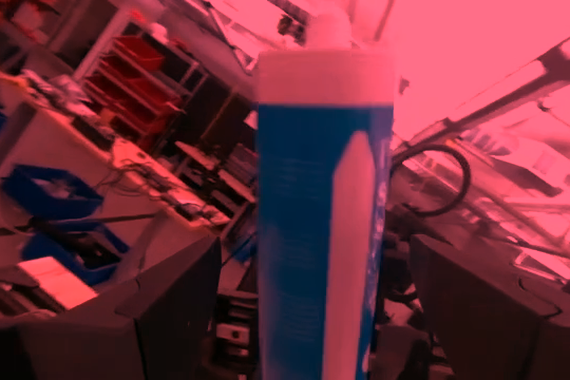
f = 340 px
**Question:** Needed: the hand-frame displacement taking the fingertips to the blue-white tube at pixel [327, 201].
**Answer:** right by 0.1 inches, up by 0.7 inches, back by 0.1 inches

